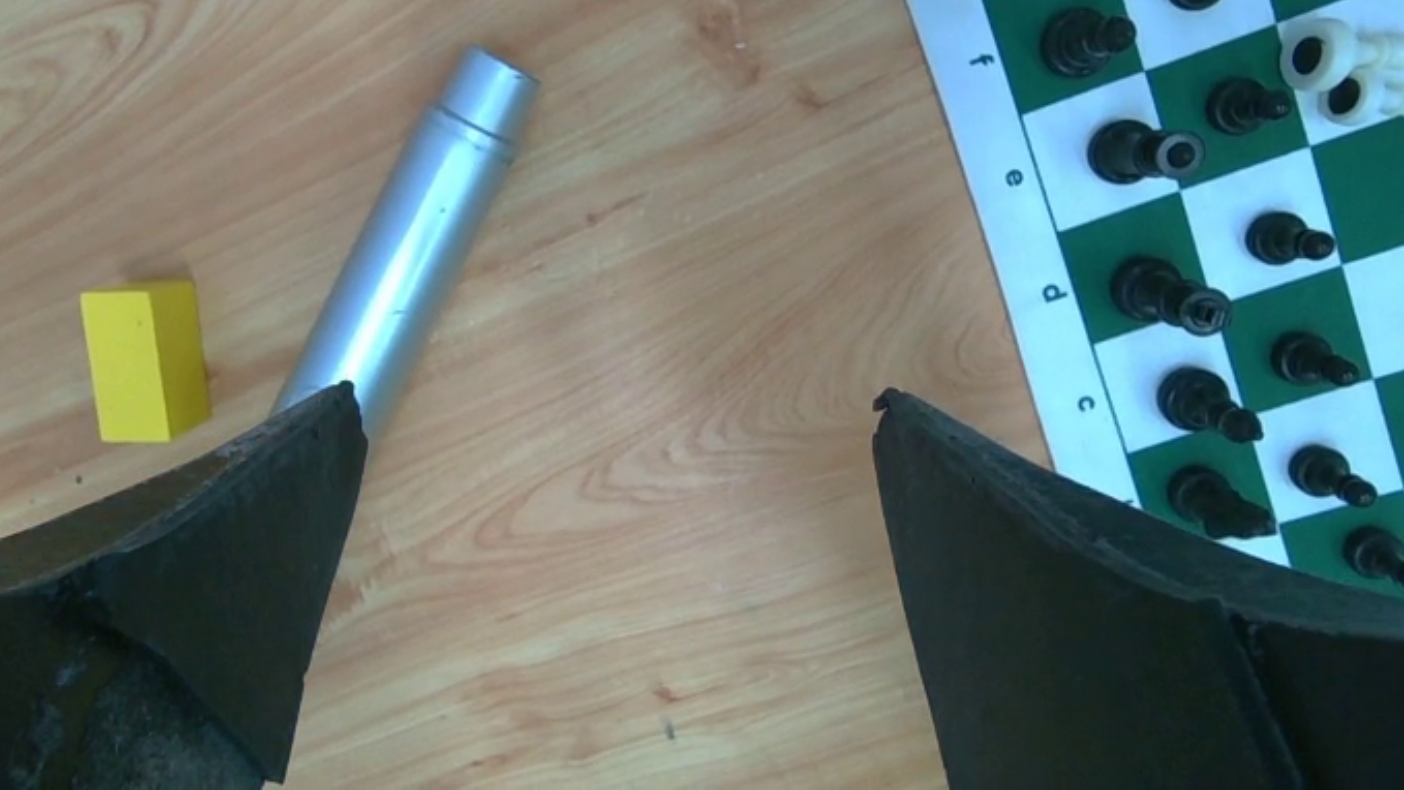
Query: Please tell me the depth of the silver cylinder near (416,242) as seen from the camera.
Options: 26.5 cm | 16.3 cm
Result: 26.5 cm
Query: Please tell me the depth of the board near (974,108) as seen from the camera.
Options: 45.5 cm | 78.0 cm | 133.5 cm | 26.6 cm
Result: 26.6 cm
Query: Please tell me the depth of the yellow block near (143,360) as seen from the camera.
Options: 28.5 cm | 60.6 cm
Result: 28.5 cm
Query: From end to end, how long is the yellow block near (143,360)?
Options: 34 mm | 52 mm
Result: 52 mm
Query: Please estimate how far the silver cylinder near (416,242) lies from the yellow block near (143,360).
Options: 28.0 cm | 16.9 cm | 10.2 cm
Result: 10.2 cm
